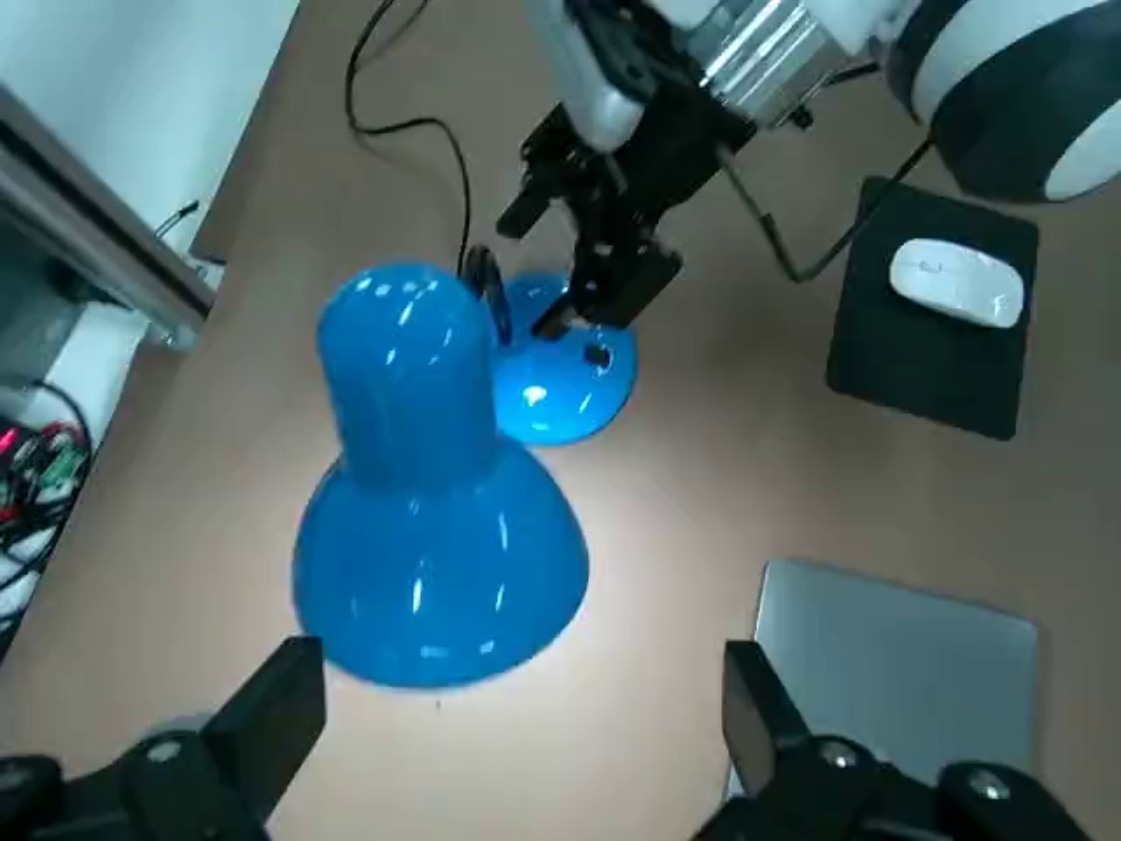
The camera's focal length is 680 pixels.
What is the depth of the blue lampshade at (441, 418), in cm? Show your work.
Real size ≈ 13.0 cm
Opposite edges: (441, 270), (441, 685)
Size in the image = 685 - 270 = 415 px
Depth = focal length × real size / size in the image = 680 × 13.0 / 415 = 21.3 cm
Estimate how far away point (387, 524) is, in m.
0.217
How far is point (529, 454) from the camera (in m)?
0.249
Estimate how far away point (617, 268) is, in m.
0.378
